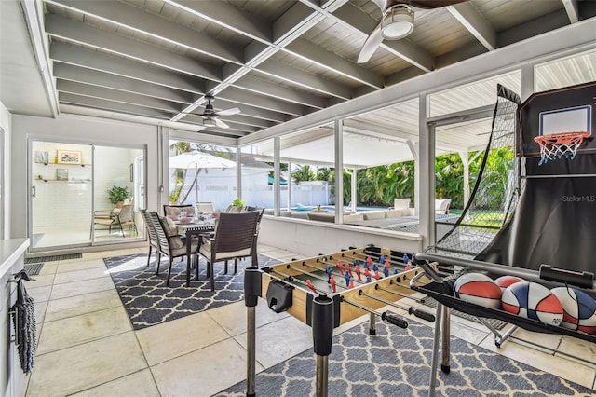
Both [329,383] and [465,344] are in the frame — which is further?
[465,344]

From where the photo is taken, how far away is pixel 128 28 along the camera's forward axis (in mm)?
2617

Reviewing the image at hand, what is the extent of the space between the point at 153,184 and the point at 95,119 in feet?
5.28

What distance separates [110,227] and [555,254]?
7076mm

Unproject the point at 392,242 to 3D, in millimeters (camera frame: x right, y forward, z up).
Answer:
(1257, 3842, -588)

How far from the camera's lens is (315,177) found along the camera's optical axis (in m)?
8.69

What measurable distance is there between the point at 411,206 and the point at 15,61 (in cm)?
828

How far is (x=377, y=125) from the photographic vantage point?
5566 millimetres

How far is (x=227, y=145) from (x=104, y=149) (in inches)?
105

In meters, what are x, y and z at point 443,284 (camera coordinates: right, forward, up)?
(0.74, 1.46, -0.44)

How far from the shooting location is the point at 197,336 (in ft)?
7.90

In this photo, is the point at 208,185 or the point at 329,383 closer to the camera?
the point at 329,383

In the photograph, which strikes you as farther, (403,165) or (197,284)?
(403,165)

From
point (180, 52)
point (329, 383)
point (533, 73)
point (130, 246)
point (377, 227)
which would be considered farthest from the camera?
point (130, 246)

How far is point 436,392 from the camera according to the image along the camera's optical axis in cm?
173

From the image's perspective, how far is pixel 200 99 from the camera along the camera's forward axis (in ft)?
14.8

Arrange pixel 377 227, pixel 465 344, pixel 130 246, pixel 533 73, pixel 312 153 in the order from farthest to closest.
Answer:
pixel 312 153
pixel 130 246
pixel 377 227
pixel 533 73
pixel 465 344

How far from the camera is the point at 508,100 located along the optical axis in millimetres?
2016

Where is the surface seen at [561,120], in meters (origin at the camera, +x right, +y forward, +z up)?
(1.78, 1.95, 0.52)

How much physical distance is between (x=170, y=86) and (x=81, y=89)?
1.50 metres

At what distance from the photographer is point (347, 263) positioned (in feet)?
6.86

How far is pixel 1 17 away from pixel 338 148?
3920 mm

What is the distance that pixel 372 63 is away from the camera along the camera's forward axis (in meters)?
3.62
